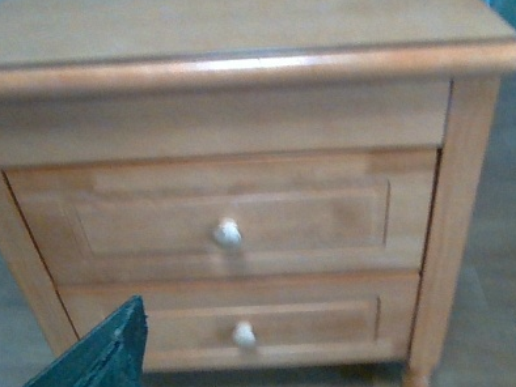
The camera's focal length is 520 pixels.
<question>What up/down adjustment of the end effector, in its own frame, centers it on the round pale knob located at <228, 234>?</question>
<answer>Down by 199 mm</answer>
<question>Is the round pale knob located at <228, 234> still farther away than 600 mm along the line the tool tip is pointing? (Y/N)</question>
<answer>N</answer>
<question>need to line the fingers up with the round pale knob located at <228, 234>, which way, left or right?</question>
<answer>Left</answer>
